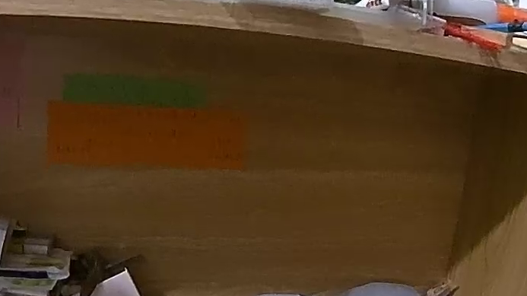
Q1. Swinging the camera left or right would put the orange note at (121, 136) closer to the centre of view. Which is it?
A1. Left.

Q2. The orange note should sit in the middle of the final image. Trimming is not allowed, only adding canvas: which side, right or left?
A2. Left.

